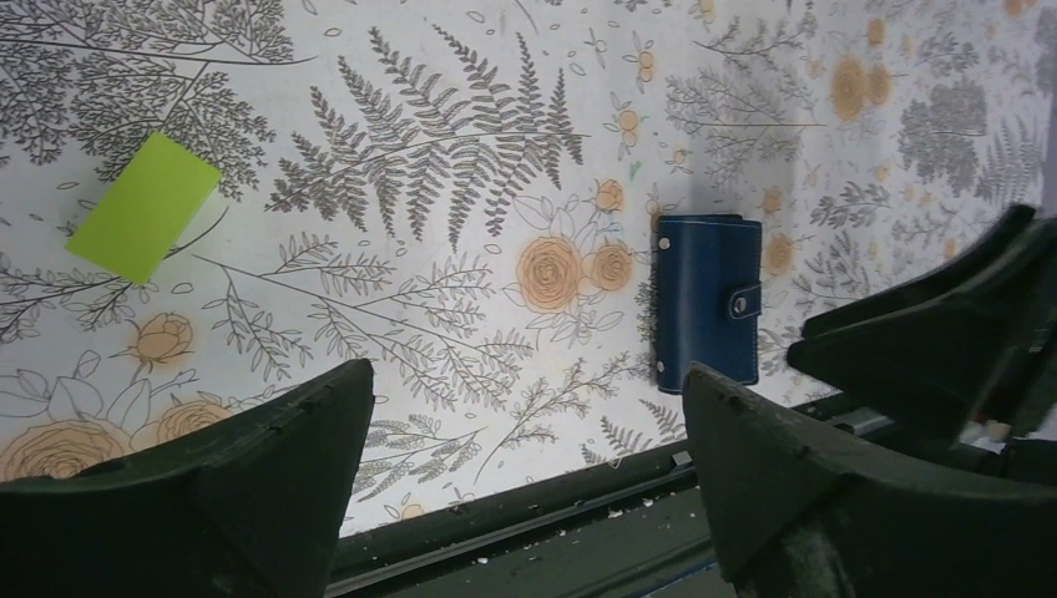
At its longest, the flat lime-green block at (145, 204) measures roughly 49 millimetres.
